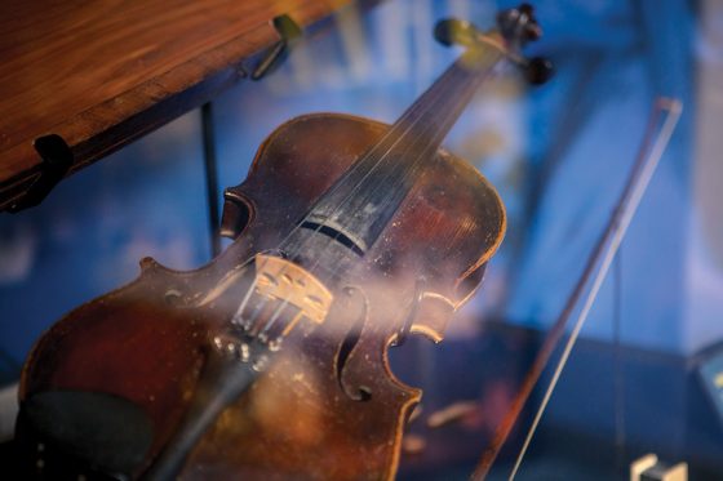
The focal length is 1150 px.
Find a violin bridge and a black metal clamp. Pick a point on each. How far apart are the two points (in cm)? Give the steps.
Violin bridge: at (292, 289), depth ≈ 63.2 cm
Black metal clamp: at (48, 170), depth ≈ 69.3 cm
Offset in the image plane ≈ 16.6 cm
Depth offset = 69.3 − 63.2 = 6.1 cm
Straight-line distance = √(offset in the image plane² + depth offset²) = √(16.6² + 6.1²) = 17.7 cm
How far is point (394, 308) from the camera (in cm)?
67.8
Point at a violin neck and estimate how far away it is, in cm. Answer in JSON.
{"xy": [393, 164], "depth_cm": 74.8}
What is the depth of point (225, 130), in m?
1.06
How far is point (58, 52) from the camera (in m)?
0.78
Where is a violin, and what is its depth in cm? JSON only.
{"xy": [284, 307], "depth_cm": 62.7}
